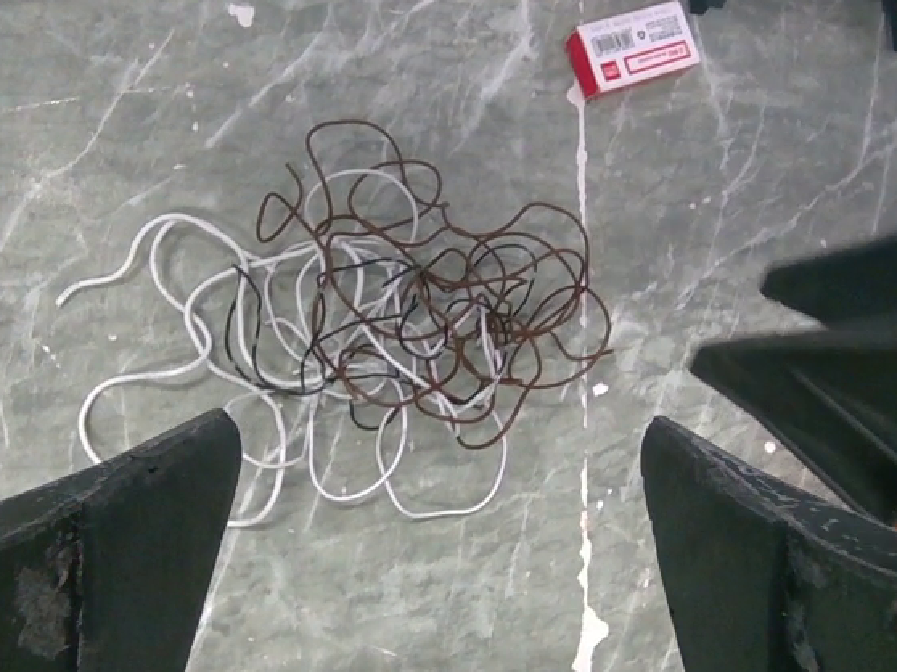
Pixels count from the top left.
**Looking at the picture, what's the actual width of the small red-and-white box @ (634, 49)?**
It measures about 3.8 cm.

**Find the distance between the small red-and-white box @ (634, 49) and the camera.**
The depth is 37.7 cm.

